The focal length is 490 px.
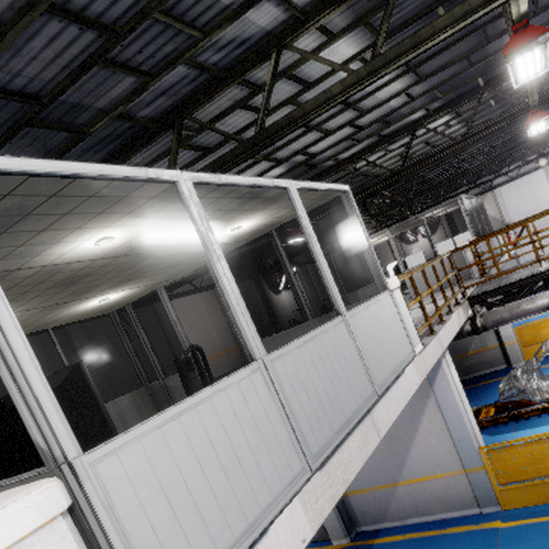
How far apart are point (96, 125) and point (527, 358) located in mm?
17707

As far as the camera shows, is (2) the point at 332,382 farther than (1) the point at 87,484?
Yes

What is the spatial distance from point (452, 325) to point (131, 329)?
1292 centimetres

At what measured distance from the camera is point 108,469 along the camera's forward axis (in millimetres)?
2905

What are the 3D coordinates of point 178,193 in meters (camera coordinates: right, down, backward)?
(-0.79, -0.66, -4.55)

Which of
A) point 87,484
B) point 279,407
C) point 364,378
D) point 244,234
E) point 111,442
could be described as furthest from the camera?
point 244,234

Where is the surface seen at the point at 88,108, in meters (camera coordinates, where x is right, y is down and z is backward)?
(-2.37, -2.11, -7.31)

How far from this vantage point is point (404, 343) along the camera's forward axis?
295 inches

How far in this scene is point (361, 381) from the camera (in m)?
5.85

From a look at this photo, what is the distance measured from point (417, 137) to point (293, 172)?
4399 millimetres

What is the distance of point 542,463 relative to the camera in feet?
28.5

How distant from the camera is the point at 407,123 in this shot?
13669 mm

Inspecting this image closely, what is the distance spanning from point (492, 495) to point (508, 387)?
4760 millimetres

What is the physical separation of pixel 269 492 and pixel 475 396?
608 inches

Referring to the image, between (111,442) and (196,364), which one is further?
(196,364)

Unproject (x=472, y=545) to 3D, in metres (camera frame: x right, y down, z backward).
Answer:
(3.90, 5.38, -8.50)

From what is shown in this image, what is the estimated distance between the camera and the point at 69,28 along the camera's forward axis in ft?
18.8

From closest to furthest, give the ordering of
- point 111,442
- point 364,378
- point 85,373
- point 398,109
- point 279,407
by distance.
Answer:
point 111,442 → point 85,373 → point 279,407 → point 364,378 → point 398,109

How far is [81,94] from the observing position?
274 inches

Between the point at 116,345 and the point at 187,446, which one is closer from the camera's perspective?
the point at 187,446

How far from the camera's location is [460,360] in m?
19.8

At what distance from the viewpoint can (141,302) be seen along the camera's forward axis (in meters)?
19.7

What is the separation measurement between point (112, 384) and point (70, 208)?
14588 millimetres
